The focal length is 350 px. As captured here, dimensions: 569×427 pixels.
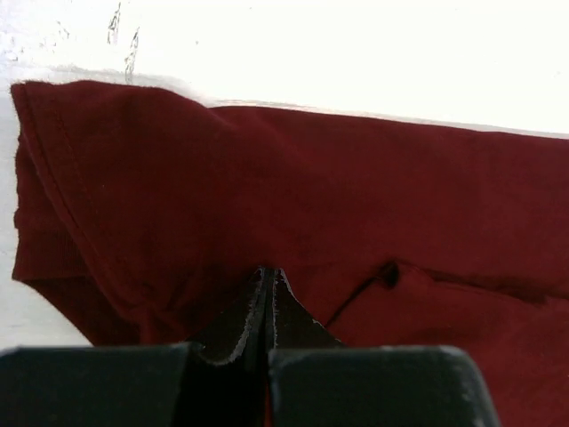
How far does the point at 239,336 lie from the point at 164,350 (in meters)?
0.05

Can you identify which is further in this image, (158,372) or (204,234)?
(204,234)

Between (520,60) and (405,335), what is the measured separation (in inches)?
6.07

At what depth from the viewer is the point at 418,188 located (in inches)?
6.58

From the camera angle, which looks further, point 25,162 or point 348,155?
point 348,155

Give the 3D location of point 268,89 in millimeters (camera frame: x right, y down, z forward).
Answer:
(-9, -52, 143)

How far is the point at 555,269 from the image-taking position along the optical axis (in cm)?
21.0

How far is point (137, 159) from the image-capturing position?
123 mm

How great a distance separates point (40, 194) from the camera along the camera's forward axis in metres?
0.12

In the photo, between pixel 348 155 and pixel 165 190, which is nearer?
pixel 165 190

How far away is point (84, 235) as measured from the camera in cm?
11.9

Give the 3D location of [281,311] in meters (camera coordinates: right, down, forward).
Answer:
(-0.002, 0.027, 0.096)

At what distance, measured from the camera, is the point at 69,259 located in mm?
122

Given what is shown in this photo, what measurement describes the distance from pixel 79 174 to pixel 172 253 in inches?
1.65

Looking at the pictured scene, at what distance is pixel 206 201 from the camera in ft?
0.44

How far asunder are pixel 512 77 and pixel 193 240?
177 millimetres

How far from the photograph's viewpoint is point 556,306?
0.22 meters
